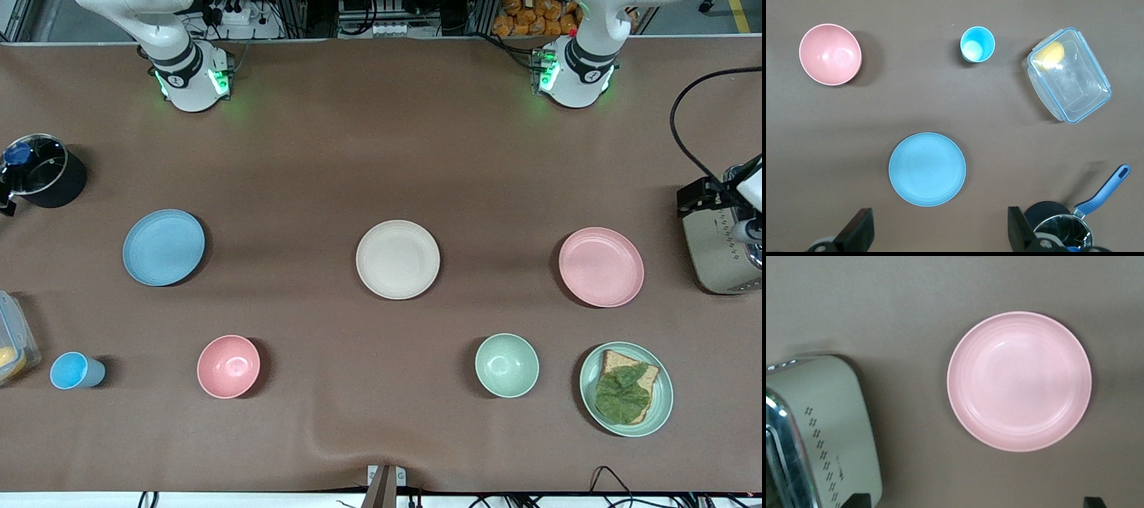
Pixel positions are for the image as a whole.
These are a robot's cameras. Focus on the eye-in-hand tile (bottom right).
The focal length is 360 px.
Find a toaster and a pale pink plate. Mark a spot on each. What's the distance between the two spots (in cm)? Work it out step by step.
Toaster: pixel (784, 450), depth ≈ 36.3 cm
Pale pink plate: pixel (1020, 382), depth ≈ 51.5 cm
Difference in the image plane ≈ 25.9 cm
Depth difference = 51.5 − 36.3 = 15.2 cm
Total distance = √(difference in the image plane² + depth difference²) = √(25.9² + 15.2²) = 30.0 cm
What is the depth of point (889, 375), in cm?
52.4
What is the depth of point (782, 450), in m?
0.363
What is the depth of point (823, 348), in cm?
51.8
